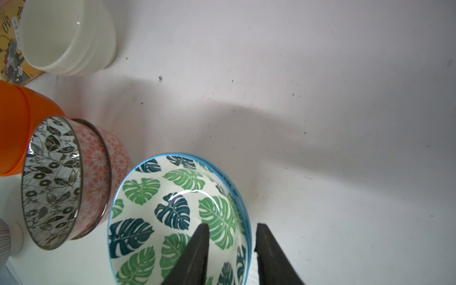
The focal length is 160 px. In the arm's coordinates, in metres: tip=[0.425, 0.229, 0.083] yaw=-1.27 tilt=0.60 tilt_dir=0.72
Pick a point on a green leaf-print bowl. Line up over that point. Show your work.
Green leaf-print bowl: at (176, 192)
Going straight down, the gripper lands at: (236, 223)
Offset right in the picture ≈ -0.073 m
Offset up in the picture ≈ 0.007 m
Picture right, in the arm's axes = (cos(yaw), sin(yaw)) = (cos(-1.27), sin(-1.27)) = (0.296, -0.955)
Picture up, in the arm's axes = (-sin(yaw), cos(yaw)) = (0.955, 0.296)
Move = offset right × picture right + offset up × picture up = -0.073 × (0.296, -0.955) + 0.007 × (0.955, 0.296) = (-0.015, 0.072) m
New position = tip + move = (0.425, 0.229) + (-0.015, 0.072) = (0.410, 0.301) m
Distance to move = √((-0.015)² + 0.072²) = 0.074 m
Lined up already (within 0.02 m)? 0.074 ≥ 0.02, so no
